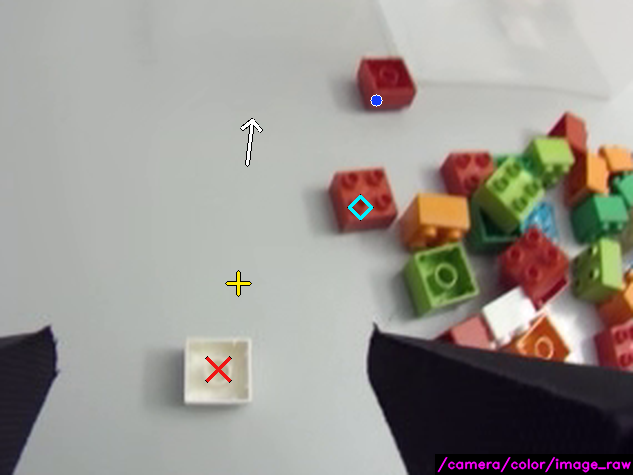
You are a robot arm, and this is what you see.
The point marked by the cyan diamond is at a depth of 28 cm.
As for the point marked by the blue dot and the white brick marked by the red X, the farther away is the point marked by the blue dot.
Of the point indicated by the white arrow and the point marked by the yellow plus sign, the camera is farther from the point indicated by the white arrow.
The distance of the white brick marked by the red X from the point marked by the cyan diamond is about 12 cm.
